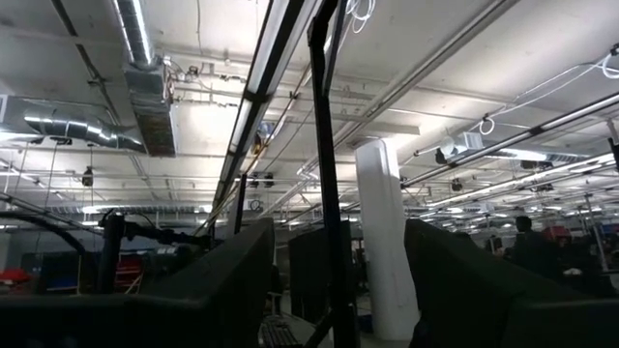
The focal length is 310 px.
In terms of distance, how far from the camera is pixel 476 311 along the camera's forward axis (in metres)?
0.07

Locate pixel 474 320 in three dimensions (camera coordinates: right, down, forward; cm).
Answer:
(3.5, 3.2, 6.8)

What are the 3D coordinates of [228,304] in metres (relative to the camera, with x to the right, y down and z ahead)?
(-0.017, 0.027, 0.065)

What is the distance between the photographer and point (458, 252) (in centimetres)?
7.7

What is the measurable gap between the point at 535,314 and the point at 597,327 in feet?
0.03

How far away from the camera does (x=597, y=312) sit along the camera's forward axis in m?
0.04

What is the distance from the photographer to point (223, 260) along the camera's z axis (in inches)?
2.88

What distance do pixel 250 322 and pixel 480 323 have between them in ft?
0.17

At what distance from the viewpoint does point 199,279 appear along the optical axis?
64mm

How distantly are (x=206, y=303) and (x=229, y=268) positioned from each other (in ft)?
0.04

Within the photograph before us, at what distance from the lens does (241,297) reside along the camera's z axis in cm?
7.2

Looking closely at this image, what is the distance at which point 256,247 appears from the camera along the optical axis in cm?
8.4

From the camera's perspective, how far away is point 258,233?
91 millimetres

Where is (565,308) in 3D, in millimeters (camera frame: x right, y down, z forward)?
(38, 20, 47)

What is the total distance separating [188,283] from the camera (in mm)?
62
